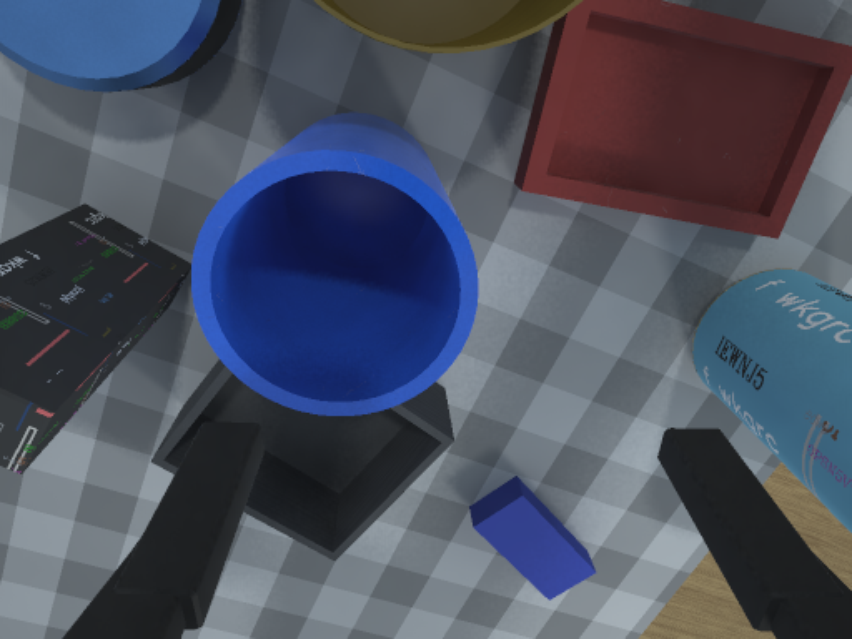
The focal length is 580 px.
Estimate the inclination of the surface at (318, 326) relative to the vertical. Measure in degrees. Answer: approximately 0°
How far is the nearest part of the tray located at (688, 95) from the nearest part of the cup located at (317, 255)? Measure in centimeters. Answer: approximately 3.0 centimeters
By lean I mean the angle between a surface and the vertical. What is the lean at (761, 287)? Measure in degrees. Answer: approximately 0°
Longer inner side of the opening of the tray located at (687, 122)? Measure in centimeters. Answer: approximately 9.3 centimeters
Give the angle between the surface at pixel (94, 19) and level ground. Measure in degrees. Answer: approximately 0°
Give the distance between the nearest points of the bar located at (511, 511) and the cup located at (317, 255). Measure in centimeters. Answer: approximately 12.8 centimeters
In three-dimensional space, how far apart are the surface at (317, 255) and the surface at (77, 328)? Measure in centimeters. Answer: approximately 9.3 centimeters
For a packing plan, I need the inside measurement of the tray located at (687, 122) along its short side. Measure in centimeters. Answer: approximately 5.6 centimeters
